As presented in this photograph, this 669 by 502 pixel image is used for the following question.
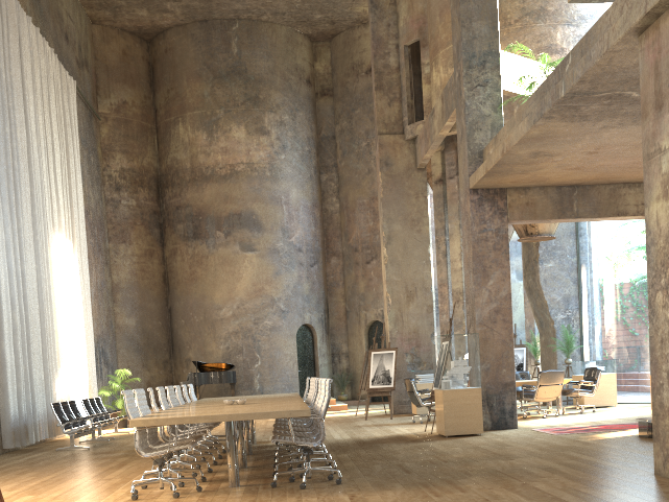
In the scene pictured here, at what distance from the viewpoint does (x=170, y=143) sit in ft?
96.1

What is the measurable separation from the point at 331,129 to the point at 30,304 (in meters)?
14.7

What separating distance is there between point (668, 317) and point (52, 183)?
53.2 ft

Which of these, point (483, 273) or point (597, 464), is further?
point (483, 273)

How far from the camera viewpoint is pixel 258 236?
28173 millimetres

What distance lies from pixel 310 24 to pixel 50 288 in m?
13.5

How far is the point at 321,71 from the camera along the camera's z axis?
3092 centimetres

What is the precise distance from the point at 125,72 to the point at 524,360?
1478cm

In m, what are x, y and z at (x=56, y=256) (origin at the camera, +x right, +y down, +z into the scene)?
(-5.96, 0.16, 20.49)

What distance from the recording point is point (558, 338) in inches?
834

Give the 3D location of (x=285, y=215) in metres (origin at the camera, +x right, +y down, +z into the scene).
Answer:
(-1.47, -1.02, 28.62)

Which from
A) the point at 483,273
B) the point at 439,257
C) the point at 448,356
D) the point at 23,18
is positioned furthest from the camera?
the point at 448,356

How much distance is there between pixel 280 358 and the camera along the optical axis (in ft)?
91.3

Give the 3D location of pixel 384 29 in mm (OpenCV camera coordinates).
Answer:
(1188, -4989, 22501)

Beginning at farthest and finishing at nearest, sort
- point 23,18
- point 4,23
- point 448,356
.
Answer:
point 448,356, point 23,18, point 4,23

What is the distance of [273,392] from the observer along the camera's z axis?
90.6 feet

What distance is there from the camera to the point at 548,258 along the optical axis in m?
21.4

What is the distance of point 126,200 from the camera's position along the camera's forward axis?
1128 inches

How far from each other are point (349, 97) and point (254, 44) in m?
3.24

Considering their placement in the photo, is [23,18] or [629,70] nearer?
[629,70]

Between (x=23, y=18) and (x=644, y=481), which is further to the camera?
(x=23, y=18)

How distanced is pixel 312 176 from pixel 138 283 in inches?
249

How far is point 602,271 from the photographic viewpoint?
22.6 m
